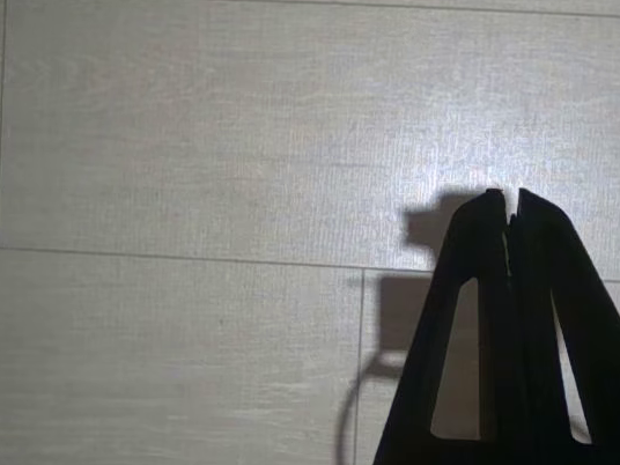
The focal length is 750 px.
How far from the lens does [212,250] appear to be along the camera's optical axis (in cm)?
59.9

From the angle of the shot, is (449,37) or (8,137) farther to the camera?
(8,137)

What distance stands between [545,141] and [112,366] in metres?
0.377

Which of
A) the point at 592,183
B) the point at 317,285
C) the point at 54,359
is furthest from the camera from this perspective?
the point at 54,359

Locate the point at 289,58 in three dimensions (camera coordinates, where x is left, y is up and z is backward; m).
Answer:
(0.013, 0.133, -0.586)

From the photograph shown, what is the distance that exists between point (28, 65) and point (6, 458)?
310 mm

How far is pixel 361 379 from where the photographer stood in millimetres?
575

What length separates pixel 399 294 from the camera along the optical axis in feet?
1.869

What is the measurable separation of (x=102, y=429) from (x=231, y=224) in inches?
7.54

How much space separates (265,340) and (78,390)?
0.508 ft

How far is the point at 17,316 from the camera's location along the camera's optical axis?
634 millimetres

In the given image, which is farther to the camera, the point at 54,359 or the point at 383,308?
the point at 54,359

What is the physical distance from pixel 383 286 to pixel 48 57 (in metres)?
0.315

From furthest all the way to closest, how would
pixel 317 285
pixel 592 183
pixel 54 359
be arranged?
pixel 54 359, pixel 317 285, pixel 592 183

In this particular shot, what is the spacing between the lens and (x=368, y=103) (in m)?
0.574

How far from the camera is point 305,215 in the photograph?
0.584 meters

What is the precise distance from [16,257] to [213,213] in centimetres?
16.1

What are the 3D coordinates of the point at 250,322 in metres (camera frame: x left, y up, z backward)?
(0.043, -0.069, -0.593)

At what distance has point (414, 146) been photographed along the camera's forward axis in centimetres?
56.7

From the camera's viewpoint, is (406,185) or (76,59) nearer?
(406,185)

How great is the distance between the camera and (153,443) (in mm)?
610

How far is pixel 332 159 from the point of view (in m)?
0.579

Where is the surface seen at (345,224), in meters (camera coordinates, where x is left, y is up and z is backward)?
(-0.029, 0.006, -0.577)
